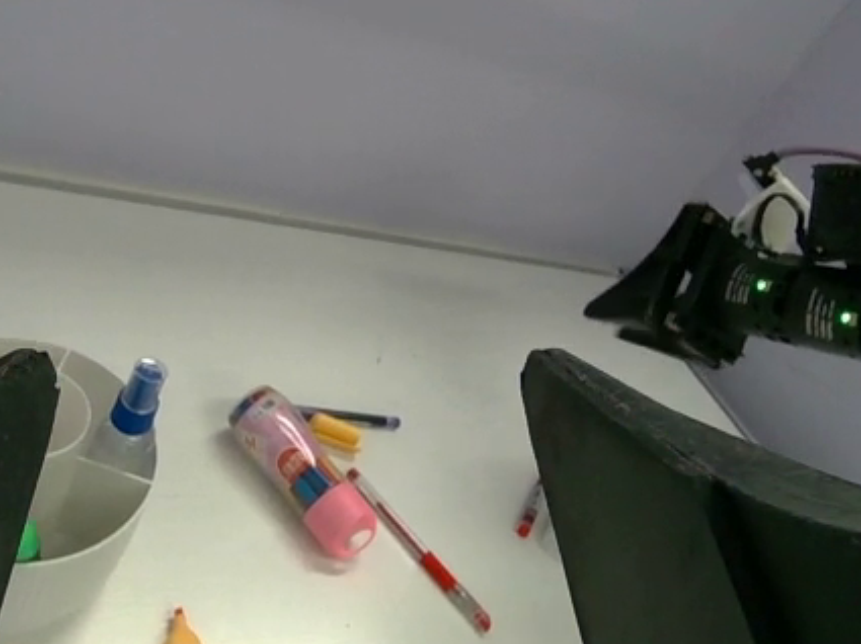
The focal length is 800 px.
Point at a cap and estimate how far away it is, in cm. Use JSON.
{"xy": [341, 519], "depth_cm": 53.0}
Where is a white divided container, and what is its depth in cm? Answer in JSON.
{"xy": [90, 503], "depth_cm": 41.6}
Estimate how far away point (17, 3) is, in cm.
66.9
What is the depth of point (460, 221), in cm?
97.4
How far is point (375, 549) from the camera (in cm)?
56.5
